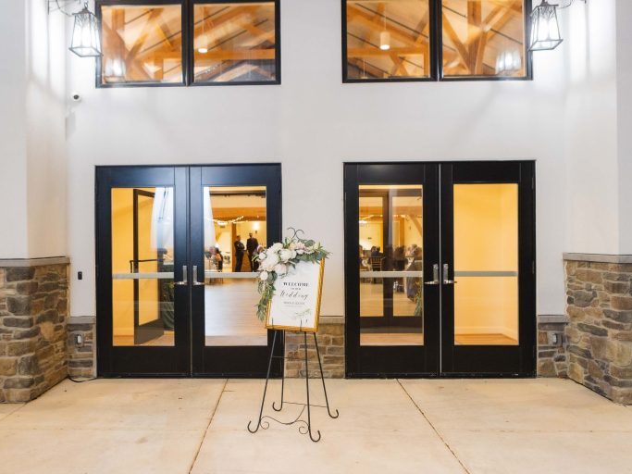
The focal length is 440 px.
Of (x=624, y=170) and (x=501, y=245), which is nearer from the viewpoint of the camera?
(x=624, y=170)

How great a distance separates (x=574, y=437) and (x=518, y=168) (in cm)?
285

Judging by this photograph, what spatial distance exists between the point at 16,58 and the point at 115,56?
1.08 m

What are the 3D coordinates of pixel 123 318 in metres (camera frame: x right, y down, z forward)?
(-2.26, 0.95, 5.09)

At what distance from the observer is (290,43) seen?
5009 mm

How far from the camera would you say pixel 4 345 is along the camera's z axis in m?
4.31

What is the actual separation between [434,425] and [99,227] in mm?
4163

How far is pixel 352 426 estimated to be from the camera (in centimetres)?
375

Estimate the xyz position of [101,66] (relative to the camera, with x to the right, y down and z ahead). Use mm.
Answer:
(-2528, -2010, 5099)

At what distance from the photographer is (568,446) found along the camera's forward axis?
11.2 feet

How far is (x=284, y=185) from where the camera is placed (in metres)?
5.00

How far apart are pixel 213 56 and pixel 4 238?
297 centimetres

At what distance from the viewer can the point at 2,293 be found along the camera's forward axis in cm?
430

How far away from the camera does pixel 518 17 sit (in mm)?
5158

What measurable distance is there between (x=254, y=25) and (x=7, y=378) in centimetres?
463

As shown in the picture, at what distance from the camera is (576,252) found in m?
4.88

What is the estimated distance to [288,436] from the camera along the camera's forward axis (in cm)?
356

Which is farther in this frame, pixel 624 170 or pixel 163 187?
pixel 163 187

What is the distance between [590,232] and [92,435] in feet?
16.9

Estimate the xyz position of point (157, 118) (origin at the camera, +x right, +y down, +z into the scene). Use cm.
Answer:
(-184, -138, 504)
